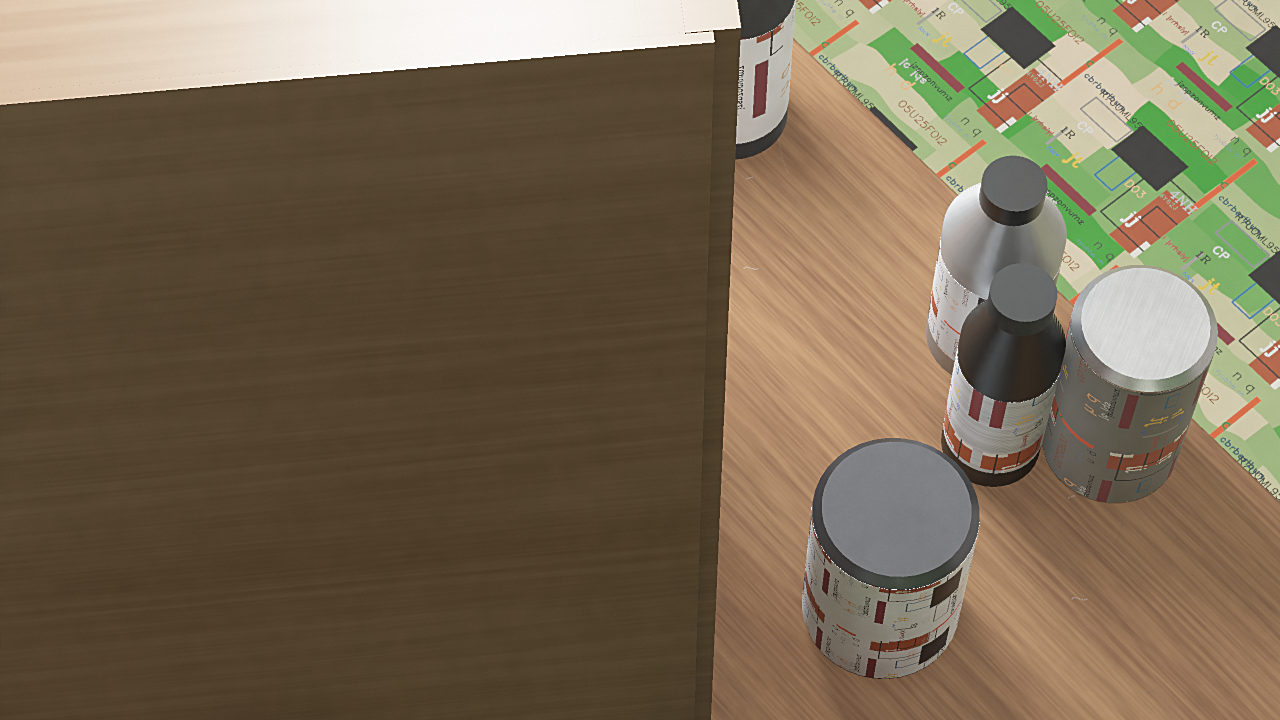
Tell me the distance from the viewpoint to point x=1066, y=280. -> 2.51 meters
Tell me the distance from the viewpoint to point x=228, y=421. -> 0.93 meters
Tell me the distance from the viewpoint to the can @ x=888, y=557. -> 1.27 meters
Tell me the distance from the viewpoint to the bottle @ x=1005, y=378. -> 1.32 meters
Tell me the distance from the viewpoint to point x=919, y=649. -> 1.33 meters
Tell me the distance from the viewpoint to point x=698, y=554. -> 1.05 meters
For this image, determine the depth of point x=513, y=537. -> 1.03 meters
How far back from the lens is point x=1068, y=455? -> 1.38 meters
